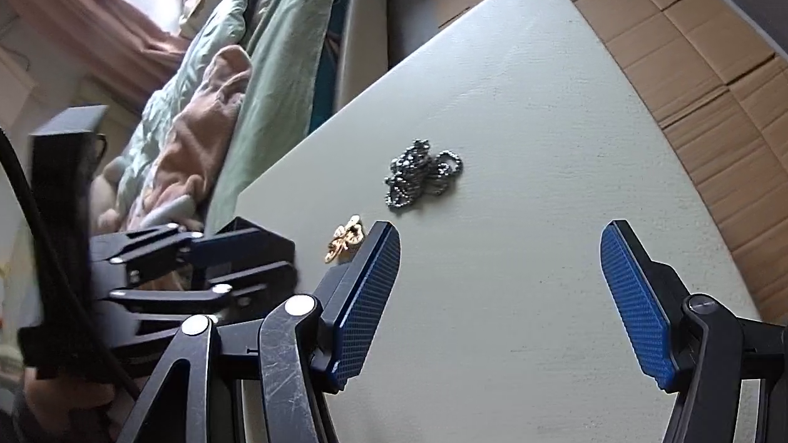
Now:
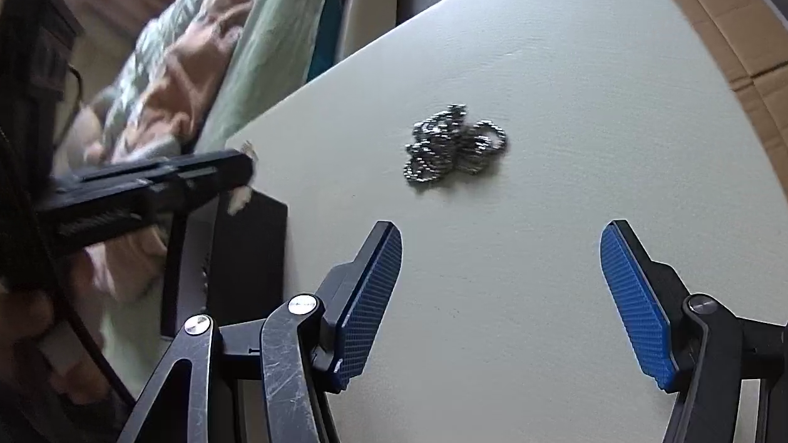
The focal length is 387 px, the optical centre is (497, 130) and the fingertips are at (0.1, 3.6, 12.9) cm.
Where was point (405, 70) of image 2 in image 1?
[387, 117]
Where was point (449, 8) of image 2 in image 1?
[420, 57]
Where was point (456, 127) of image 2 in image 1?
[421, 158]
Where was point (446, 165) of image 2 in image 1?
[416, 190]
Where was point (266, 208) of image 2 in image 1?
[277, 245]
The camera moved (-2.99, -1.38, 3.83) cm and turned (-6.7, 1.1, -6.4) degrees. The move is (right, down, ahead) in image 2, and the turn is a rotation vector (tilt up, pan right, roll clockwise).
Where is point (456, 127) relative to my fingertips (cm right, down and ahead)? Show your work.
Match in image 1: (421, 158)
Lens distortion: small
Corrected for the turn = (421, 158) rotated by (6.7, -1.1, 6.4) degrees = (413, 104)
Shift in x = 413 − 456 = -43 px
Pixels from centre = 413 − 497 = -84 px
Depth = (focal length × move right − pixels from centre × move ahead) ÷ shift = (387 × (-2.99) − (-84) × 3.83) ÷ (-43) = (-1157.13 − (-321.72)) ÷ (-43) = -835.41 ÷ (-43) = 19.4 cm
Right of the camera = (x − centre x) × depth ÷ focal length = (456 − 497) × 19.4 ÷ 387 = -2.1 cm
Down from the camera = (y − centre y) × depth ÷ focal length = (127 − 130) × 19.4 ÷ 387 = -0.2 cm
Offset = (right, down, depth) − fingertips = (-2.1, -0.2, 19.4) − (0.1, 3.6, 12.9) = (-2.2, -3.8, 6.5) cm
Is that point where the fingertips would close? no
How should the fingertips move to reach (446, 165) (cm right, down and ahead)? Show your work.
Match in image 1: (416, 190)
Lens distortion: small
Corrected for the turn = (416, 190) rotated by (6.7, -1.1, 6.4) degrees = (405, 135)
Shift in x = 405 − 446 = -41 px
Pixels from centre = 405 − 497 = -92 px
Depth = (focal length × move right − pixels from centre × move ahead) ÷ shift = (387 × (-2.99) − (-92) × 3.83) ÷ (-41) = (-1157.13 − (-352.36)) ÷ (-41) = -804.77 ÷ (-41) = 19.6 cm
Right of the camera = (x − centre x) × depth ÷ focal length = (446 − 497) × 19.6 ÷ 387 = -2.6 cm
Down from the camera = (y − centre y) × depth ÷ focal length = (165 − 130) × 19.6 ÷ 387 = 1.8 cm
Offset = (right, down, depth) − fingertips = (-2.6, 1.8, 19.6) − (0.1, 3.6, 12.9) = (-2.7, -1.8, 6.7) cm
Is that point where the fingertips would close? no
